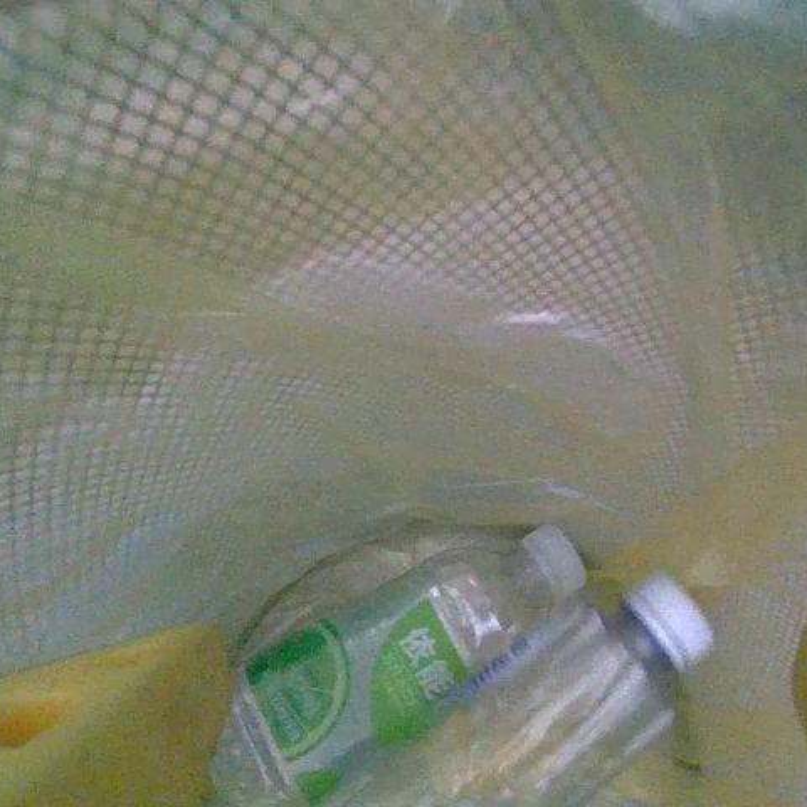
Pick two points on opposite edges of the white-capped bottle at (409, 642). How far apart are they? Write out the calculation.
Real span ≈ 14.2 cm
Opposite edges: (249, 749), (566, 540)
Apparent span = √((566 − 249)² + (749 − 540)²) = 380 px
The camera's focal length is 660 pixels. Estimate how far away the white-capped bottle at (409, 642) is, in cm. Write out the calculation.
Depth = focal length × real span ÷ apparent span = 660 × 14.2 ÷ 380 = 24.7 cm
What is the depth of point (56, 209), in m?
0.08
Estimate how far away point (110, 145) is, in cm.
7.6
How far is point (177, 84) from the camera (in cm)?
7.4
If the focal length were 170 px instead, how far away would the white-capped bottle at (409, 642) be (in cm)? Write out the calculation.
Depth = focal length × real span ÷ apparent span = 170 × 14.2 ÷ 380 = 6.4 cm
